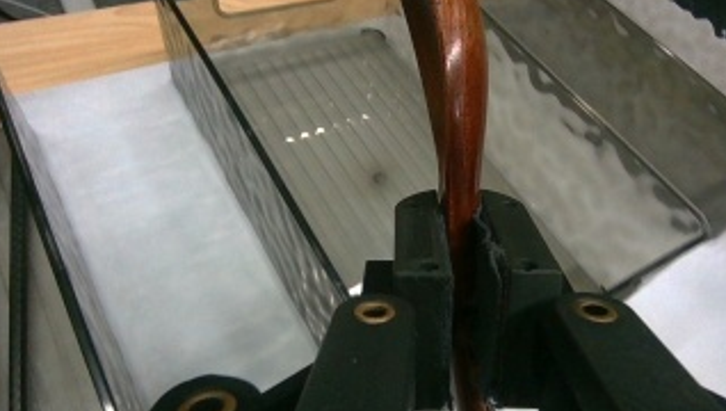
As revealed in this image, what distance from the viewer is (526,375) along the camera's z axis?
0.254 ft

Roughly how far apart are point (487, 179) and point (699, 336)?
14.5cm

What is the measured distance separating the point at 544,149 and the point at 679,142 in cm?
9.2

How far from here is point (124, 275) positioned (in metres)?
0.236

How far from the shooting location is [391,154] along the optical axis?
0.297 metres

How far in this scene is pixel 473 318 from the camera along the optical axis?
9.1 centimetres

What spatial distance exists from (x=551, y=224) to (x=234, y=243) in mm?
174

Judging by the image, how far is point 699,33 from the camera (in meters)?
0.379

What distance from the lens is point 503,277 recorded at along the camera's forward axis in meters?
0.076

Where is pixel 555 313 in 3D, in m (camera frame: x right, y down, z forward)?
(0.028, 0.016, 0.069)

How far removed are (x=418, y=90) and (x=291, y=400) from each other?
29.2 centimetres

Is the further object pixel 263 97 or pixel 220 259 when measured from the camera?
pixel 263 97

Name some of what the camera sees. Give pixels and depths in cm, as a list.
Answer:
- wooden spoon (450, 81): 9.2 cm

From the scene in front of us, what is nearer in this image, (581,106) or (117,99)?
(581,106)

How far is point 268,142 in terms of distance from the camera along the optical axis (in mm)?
291

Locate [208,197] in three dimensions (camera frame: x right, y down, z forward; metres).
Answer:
(-0.079, -0.004, 0.266)

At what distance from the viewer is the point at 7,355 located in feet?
0.677

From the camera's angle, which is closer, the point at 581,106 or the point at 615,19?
the point at 581,106
